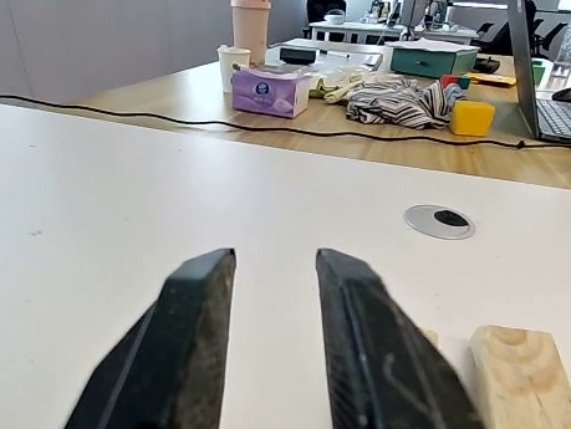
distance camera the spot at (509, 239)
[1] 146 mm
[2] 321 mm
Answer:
2
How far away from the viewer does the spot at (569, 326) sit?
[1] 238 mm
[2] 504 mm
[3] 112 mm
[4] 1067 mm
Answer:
1
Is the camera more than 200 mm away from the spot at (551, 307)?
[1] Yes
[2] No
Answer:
1
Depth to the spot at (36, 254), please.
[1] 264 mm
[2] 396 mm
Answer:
1
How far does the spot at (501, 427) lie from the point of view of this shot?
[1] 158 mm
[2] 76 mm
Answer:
1
